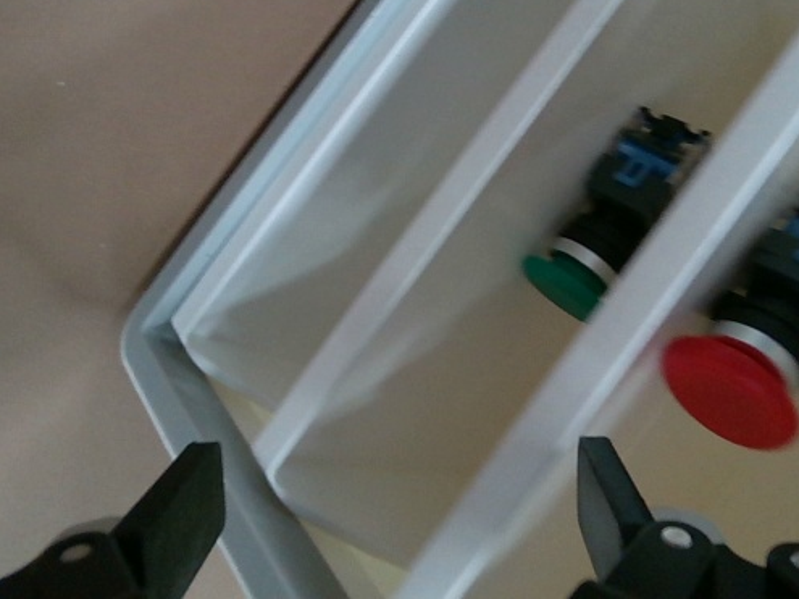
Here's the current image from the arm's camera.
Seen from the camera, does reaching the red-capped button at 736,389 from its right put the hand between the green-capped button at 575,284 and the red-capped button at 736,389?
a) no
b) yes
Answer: a)
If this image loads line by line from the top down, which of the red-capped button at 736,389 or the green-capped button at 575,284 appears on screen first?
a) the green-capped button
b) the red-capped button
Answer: a)
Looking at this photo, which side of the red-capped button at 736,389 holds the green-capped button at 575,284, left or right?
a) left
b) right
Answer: a)
